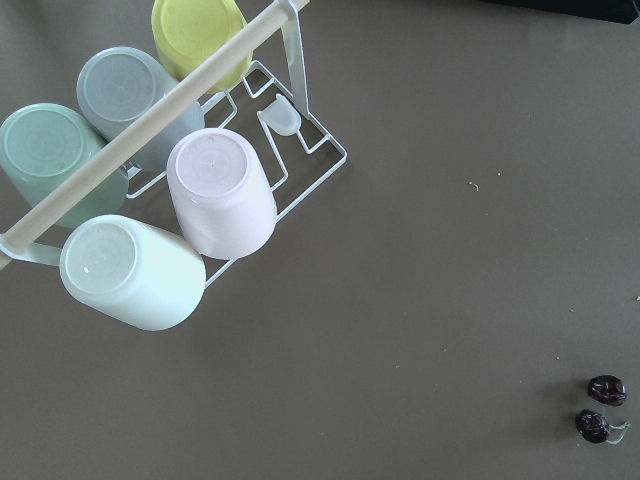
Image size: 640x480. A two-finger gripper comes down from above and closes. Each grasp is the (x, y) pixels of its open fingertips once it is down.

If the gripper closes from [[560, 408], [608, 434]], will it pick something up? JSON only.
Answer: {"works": true}

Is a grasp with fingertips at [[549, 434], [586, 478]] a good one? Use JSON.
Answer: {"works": false, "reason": "misses"}

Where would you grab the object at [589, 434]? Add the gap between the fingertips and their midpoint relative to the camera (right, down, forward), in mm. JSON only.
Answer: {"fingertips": [[549, 402], [617, 443]], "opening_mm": 70, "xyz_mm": [236, 162, 416]}

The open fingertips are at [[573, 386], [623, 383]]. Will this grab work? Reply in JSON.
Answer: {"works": true}

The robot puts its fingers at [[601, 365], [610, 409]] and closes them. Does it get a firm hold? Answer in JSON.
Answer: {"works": true}

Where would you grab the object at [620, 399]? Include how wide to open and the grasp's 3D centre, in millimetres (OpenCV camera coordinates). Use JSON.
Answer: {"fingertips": [[565, 375], [633, 394]], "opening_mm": 64, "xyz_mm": [253, 129, 420]}

